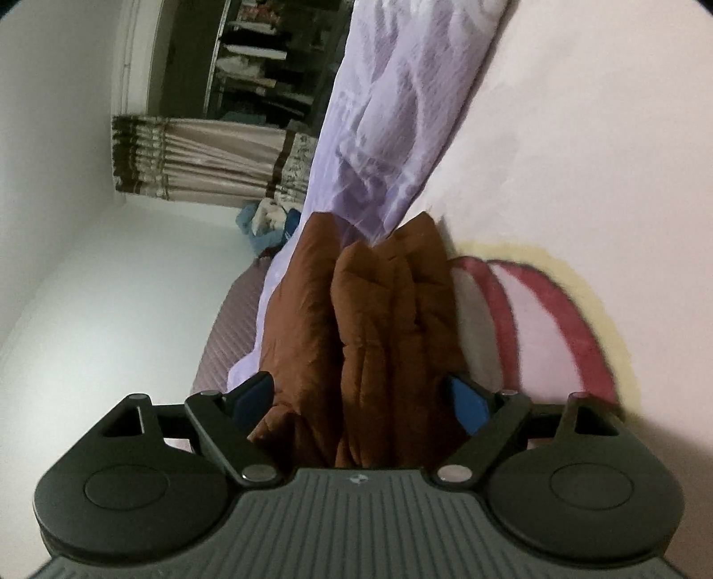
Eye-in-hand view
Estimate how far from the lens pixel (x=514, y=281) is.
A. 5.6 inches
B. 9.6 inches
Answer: A. 5.6 inches
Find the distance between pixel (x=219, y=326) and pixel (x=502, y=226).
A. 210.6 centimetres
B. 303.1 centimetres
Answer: A. 210.6 centimetres
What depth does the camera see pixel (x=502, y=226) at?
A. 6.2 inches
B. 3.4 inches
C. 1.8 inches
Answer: A. 6.2 inches
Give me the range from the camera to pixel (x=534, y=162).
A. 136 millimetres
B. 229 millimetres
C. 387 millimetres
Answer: A. 136 millimetres
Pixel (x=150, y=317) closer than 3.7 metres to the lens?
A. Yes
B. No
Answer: A. Yes
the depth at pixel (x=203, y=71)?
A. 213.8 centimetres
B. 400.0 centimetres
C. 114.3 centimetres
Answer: A. 213.8 centimetres
